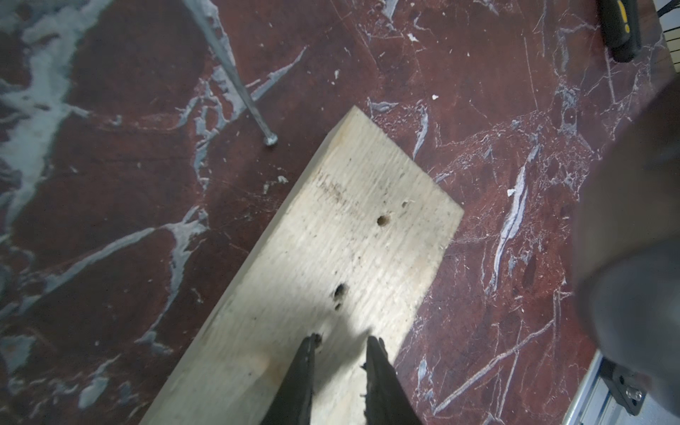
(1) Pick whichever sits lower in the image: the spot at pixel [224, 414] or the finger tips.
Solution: the spot at pixel [224, 414]
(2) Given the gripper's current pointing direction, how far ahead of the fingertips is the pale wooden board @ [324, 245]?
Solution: 0.022 m
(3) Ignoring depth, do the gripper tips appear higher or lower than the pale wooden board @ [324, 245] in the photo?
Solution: lower
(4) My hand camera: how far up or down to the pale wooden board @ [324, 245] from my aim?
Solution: up: 0.030 m
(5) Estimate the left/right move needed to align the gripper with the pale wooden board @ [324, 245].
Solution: left: 0.006 m
